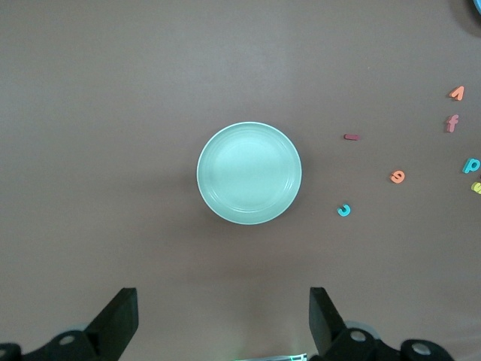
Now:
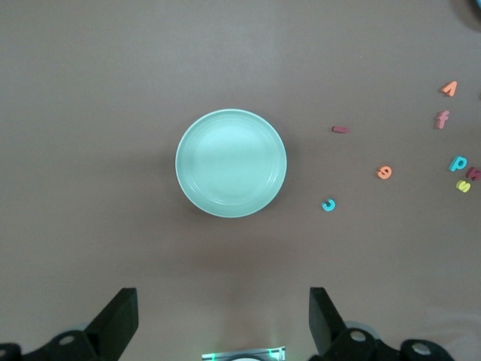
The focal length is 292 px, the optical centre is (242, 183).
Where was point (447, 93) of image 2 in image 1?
[455, 98]
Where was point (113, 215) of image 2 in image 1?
[138, 225]
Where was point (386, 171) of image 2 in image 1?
[399, 175]
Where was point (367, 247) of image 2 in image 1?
[385, 251]
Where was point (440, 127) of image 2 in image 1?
[451, 131]
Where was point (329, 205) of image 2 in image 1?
[344, 210]
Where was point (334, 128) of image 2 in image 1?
[345, 135]
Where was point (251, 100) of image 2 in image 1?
[266, 113]
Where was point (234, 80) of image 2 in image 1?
[249, 94]
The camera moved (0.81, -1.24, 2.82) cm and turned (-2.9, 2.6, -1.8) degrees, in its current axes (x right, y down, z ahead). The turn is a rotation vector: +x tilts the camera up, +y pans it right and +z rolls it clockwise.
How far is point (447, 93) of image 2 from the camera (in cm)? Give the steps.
Same point in image 1: (455, 98)
Lens distortion: small
Corrected for the turn = (455, 98) rotated by (2.9, -2.6, 1.8) degrees = (441, 91)
Disparity in x = 441 - 447 = -6 px, too small to triangulate
Estimated depth ≈ 53.6 cm
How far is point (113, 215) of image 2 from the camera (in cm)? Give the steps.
Same point in image 1: (138, 225)
Lens distortion: small
Corrected for the turn = (138, 225) rotated by (2.9, -2.6, 1.8) degrees = (122, 207)
Disparity in x = 122 - 113 = 9 px, too small to triangulate
Estimated depth ≈ 55.4 cm
